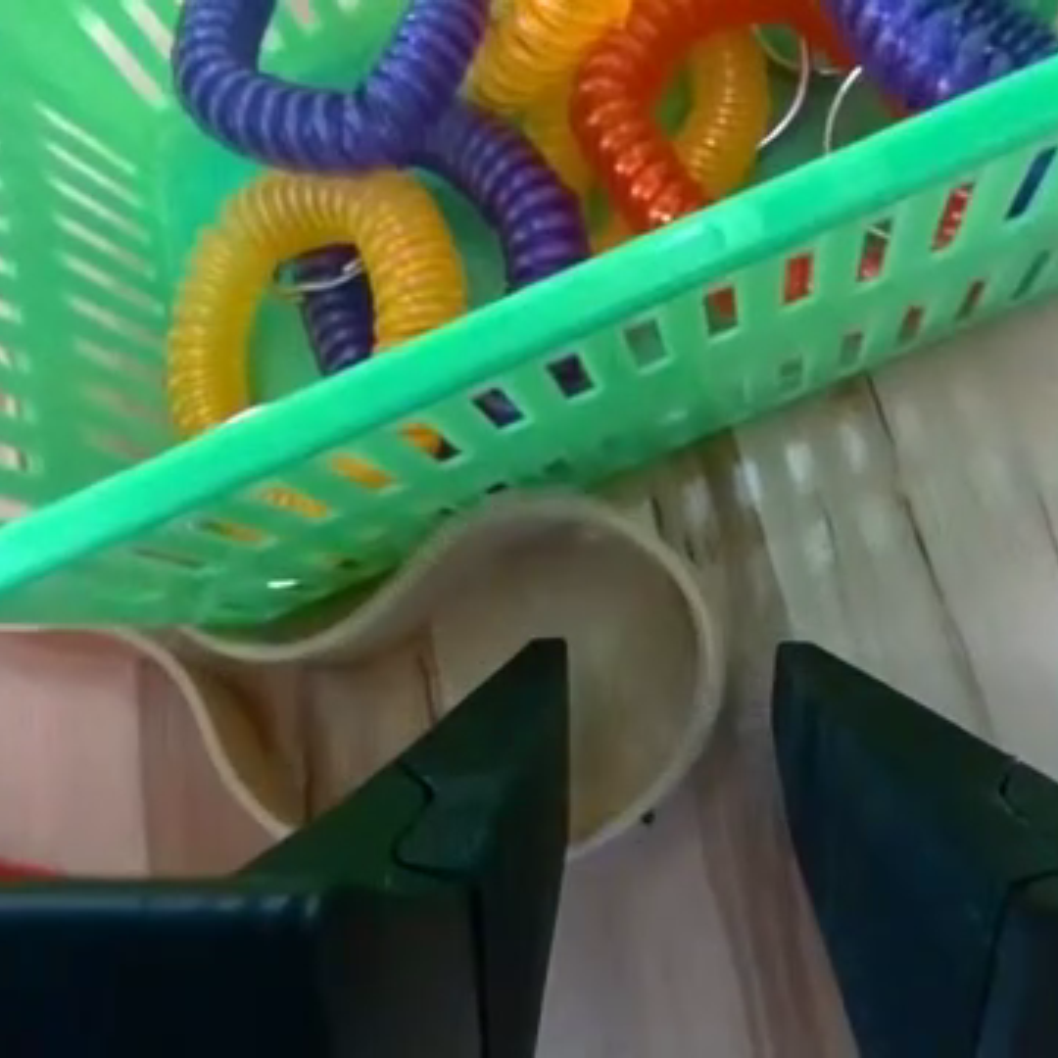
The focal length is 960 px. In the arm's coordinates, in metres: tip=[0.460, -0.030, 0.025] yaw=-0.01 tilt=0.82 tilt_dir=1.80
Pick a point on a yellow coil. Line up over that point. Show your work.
Yellow coil: pixel (515, 60)
Where the gripper would land: (679, 702)
Offset right in the picture: about -0.010 m
Offset up in the picture: about 0.068 m
Picture right, in the arm's axes = (cos(yaw), sin(yaw)) = (cos(-0.01), sin(-0.01)) = (1.000, -0.010)
Picture up, in the arm's axes = (-sin(yaw), cos(yaw)) = (0.010, 1.000)
Move = offset right * picture right + offset up * picture up = -0.010 * (1.000, -0.010) + 0.068 * (0.010, 1.000) = (-0.009, 0.068) m
Goal = tip + move = (0.460, -0.030) + (-0.009, 0.068) = (0.451, 0.038) m
Distance to move = sqrt((-0.009)^2 + 0.068^2) = 0.069 m
Already lined up (within 0.02 m)? 0.069 >= 0.02, so no
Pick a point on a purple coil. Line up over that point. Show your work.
Purple coil: pixel (321, 130)
Where the gripper would land: (679, 702)
Offset right in the picture: about -0.030 m
Offset up in the picture: about 0.055 m
Picture right, in the arm's axes = (cos(yaw), sin(yaw)) = (cos(-0.01), sin(-0.01)) = (1.000, -0.010)
Picture up, in the arm's axes = (-sin(yaw), cos(yaw)) = (0.010, 1.000)
Move = offset right * picture right + offset up * picture up = -0.030 * (1.000, -0.010) + 0.055 * (0.010, 1.000) = (-0.029, 0.055) m
Goal = tip + move = (0.460, -0.030) + (-0.029, 0.055) = (0.431, 0.025) m
Distance to move = sqrt((-0.029)^2 + 0.055^2) = 0.062 m
Already lined up (within 0.02 m)? 0.062 >= 0.02, so no
